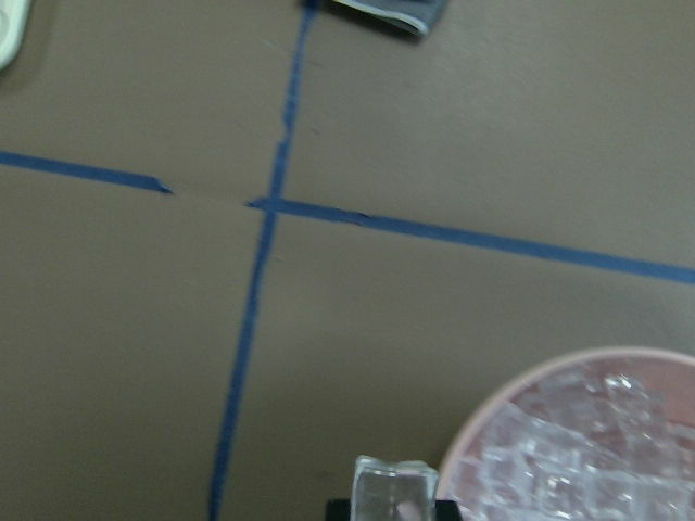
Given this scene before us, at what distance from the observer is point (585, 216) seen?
0.34m

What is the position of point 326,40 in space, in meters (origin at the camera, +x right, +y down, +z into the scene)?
(-0.017, -0.161, 0.370)

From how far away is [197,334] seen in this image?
349mm

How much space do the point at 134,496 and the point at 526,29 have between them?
1.397 feet

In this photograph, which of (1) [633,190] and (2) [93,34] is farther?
(2) [93,34]

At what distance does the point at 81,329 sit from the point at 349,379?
7.56 inches

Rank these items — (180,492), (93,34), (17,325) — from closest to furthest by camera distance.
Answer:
(180,492), (17,325), (93,34)

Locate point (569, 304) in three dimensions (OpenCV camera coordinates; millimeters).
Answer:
(148, 31, 336)

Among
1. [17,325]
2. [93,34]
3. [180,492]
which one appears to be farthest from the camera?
[93,34]

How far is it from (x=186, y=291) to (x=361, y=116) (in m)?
0.18

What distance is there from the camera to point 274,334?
346 mm

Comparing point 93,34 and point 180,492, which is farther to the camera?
point 93,34

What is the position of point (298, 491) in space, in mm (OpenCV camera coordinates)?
(-34, 154, 332)

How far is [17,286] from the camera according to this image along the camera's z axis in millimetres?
362

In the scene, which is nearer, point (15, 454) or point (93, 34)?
point (15, 454)

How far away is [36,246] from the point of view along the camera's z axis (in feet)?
1.20

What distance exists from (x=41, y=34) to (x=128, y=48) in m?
0.07

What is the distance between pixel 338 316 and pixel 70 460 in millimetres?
209

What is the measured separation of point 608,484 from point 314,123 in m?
0.29

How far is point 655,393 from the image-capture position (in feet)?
0.92

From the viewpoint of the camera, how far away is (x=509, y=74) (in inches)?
14.14

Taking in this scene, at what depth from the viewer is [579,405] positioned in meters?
0.28

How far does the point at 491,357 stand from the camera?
0.34 metres
